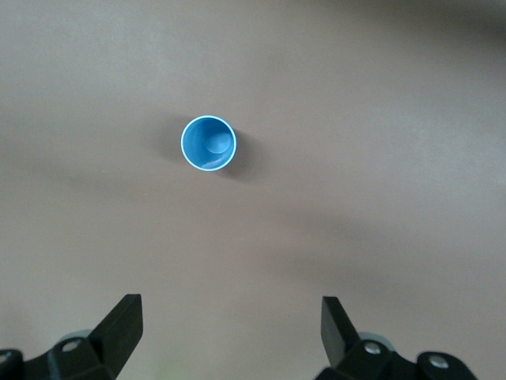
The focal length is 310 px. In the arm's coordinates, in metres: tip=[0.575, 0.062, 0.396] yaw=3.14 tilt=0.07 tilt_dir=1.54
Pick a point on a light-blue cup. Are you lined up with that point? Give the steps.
Light-blue cup: at (208, 138)
Going straight down, the gripper lands at: (247, 182)
Error right in the picture: about -0.066 m
Error up in the picture: about 0.080 m
Picture right, in the arm's axes = (cos(yaw), sin(yaw)) = (cos(3.14), sin(3.14)) = (-1.000, 0.002)
Picture up, in the arm's axes = (-sin(yaw), cos(yaw)) = (-0.002, -1.000)
Move = error right * picture right + error up * picture up = -0.066 * (-1.000, 0.002) + 0.080 * (-0.002, -1.000) = (0.066, -0.080) m
Target = tip + move = (0.575, 0.062) + (0.066, -0.080) = (0.641, -0.018) m
Length of the move = sqrt(0.066^2 + (-0.080)^2) = 0.104 m
Lined up (within 0.02 m)? 0.104 >= 0.02, so no
